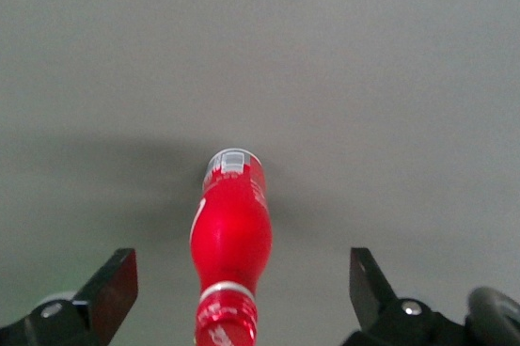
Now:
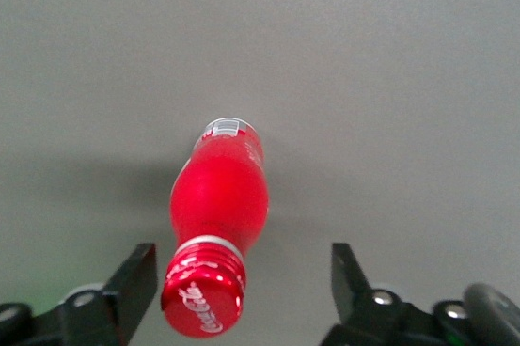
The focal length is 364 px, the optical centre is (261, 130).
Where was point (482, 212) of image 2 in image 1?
[459, 227]
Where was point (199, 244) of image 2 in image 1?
[221, 291]
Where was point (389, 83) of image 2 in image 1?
[377, 116]
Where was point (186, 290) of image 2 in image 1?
[214, 330]
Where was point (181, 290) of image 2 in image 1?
[210, 330]
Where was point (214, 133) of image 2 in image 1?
[223, 170]
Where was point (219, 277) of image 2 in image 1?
[238, 320]
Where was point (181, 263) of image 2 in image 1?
[209, 308]
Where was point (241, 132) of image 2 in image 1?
[246, 167]
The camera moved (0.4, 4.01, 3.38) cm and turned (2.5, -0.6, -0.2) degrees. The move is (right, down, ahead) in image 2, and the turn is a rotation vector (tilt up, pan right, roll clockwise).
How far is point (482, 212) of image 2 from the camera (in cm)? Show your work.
In image 1: (459, 227)
Lens distortion: small
With the camera's turn undone = (459, 227) rotated by (-2.5, 0.6, 0.2) degrees = (466, 246)
Shift in y = 246 - 212 = 34 px
Pixels from centre = 246 - 130 = 116 px
Depth = (focal length * move down - pixels from centre * move ahead) / shift = (364 * 4.01 - 116 * 3.38) / 34 = (1459.64 - 392.08) / 34 = 1067.56 / 34 = 31.4 cm
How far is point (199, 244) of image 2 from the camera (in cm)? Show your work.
In image 1: (221, 291)
Lens distortion: small
With the camera's turn undone = (221, 291) rotated by (-2.5, 0.6, 0.2) degrees = (223, 310)
Shift in y = 310 - 244 = 66 px
Pixels from centre = 310 - 130 = 180 px
Depth = (focal length * move down - pixels from centre * move ahead) / shift = (364 * 4.01 - 180 * 3.38) / 66 = (1459.64 - 608.4) / 66 = 851.24 / 66 = 12.9 cm
